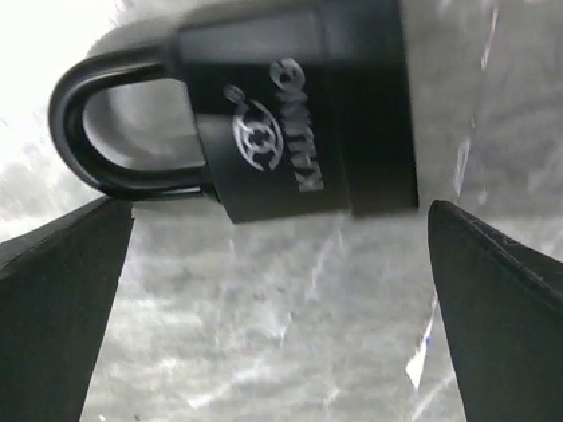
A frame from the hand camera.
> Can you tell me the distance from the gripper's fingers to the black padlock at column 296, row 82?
about 51 mm
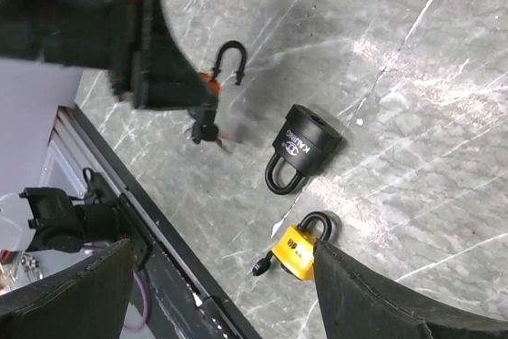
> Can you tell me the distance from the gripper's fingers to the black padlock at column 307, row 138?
about 214 mm
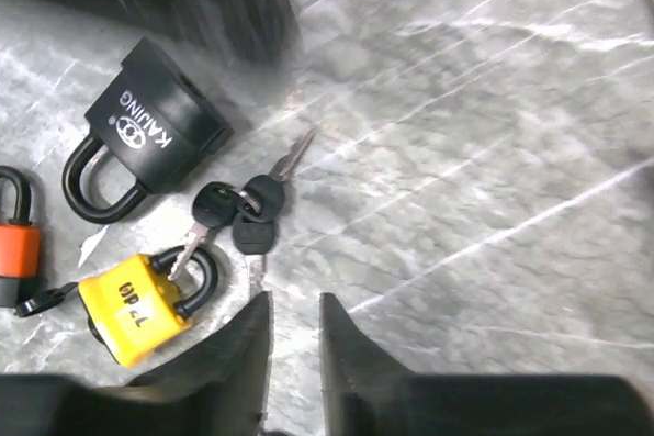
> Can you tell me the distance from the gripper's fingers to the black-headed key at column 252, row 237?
about 78 mm
